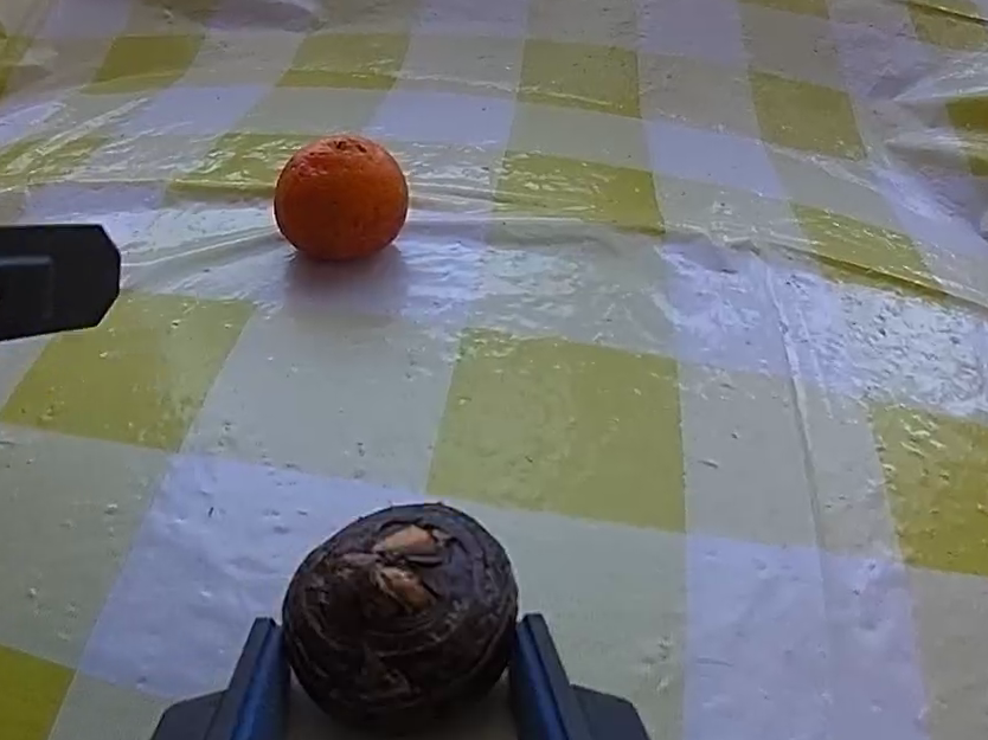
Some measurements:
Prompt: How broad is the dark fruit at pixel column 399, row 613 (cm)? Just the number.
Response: 3.9

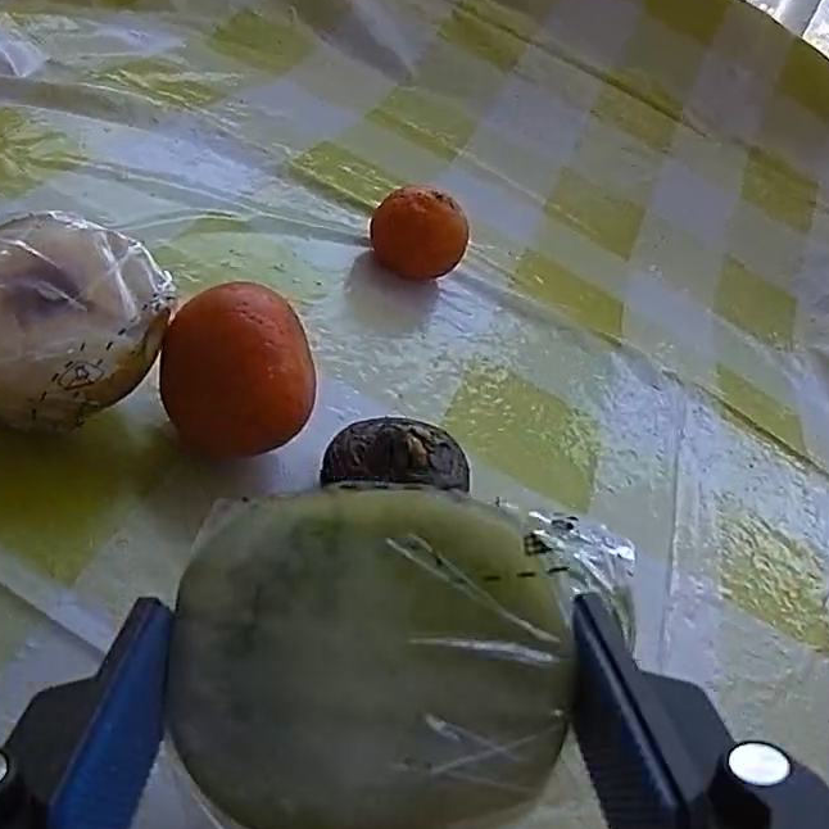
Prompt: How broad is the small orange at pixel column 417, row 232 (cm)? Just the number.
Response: 3.9

